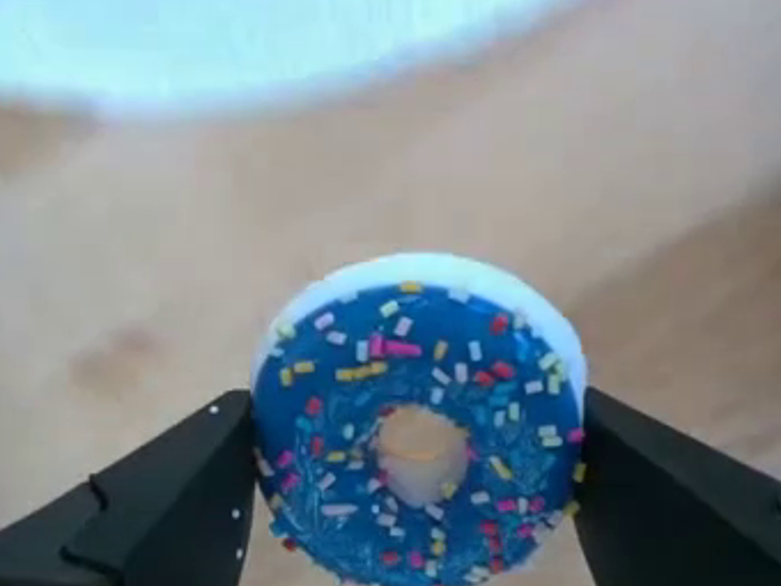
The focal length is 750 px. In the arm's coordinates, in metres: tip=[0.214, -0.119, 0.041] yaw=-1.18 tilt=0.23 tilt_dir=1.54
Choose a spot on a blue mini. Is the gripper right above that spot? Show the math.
Blue mini: pixel (416, 456)
Where the gripper would land: (416, 428)
Gap right in the picture ≈ 0.001 m
Gap up in the picture ≈ 0.003 m
Picture right, in the arm's axes = (cos(yaw), sin(yaw)) = (cos(-1.18), sin(-1.18)) = (0.381, -0.925)
Picture up, in the arm's axes = (-sin(yaw), cos(yaw)) = (0.925, 0.381)
Move = gap right × picture right + gap up × picture up = 0.001 × (0.381, -0.925) + 0.003 × (0.925, 0.381) = (0.003, 0.000) m
Target = tip + move = (0.214, -0.119) + (0.003, 0.000) = (0.217, -0.119) m
Distance to move = √(0.003² + 0.000²) = 0.003 m
Lined up (within 0.02 m)? 0.003 < 0.02, so yes
